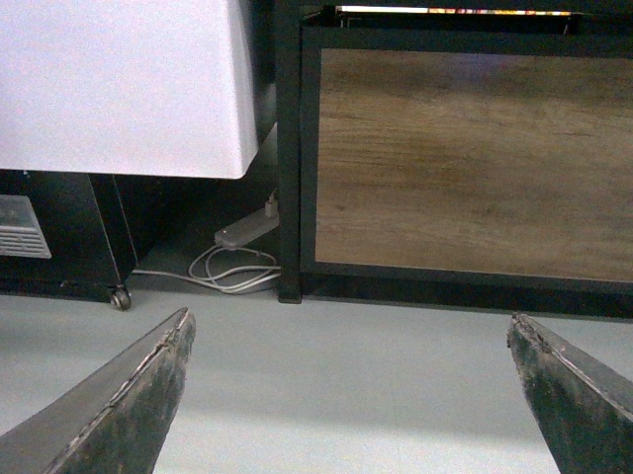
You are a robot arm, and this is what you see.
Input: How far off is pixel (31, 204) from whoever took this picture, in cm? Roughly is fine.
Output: 77
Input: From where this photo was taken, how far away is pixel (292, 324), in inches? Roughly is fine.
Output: 33
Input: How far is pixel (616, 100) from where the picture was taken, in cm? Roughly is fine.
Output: 60
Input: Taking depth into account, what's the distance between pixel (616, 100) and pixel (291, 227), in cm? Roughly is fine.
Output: 57
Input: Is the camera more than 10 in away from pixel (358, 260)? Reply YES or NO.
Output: YES.
